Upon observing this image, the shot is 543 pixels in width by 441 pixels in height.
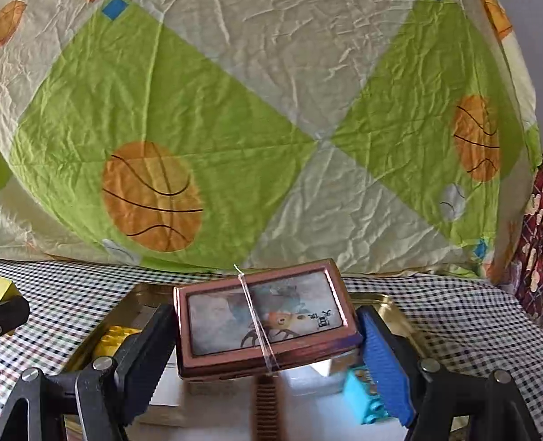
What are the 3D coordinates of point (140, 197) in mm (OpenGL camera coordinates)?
(-184, 34, -358)

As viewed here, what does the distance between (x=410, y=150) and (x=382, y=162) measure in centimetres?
5.6

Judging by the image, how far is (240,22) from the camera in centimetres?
31.7

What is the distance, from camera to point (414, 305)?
342 mm

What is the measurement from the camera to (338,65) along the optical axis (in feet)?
1.13

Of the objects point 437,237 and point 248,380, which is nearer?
point 248,380

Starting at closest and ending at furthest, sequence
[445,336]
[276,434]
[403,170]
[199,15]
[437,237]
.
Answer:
[276,434], [445,336], [199,15], [403,170], [437,237]

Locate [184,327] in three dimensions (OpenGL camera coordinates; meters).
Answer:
(-0.034, -0.042, -0.098)

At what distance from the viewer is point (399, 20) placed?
33.1 centimetres

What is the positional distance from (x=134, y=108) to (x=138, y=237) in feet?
0.61

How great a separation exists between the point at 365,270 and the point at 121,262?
0.40 meters

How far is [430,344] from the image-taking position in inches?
10.22

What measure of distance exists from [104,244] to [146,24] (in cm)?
35.0

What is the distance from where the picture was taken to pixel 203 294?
109 mm

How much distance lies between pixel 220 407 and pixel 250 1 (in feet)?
1.59

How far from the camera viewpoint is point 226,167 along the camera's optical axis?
1.188 ft

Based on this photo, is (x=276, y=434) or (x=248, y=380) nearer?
(x=276, y=434)

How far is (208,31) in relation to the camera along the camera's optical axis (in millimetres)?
316

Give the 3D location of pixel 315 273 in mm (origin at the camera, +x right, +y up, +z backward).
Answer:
(19, -23, -116)

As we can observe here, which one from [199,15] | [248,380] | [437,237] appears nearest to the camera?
[248,380]

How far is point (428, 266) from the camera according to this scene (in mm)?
428

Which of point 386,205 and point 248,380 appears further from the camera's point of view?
point 386,205

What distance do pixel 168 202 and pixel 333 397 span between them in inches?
12.26
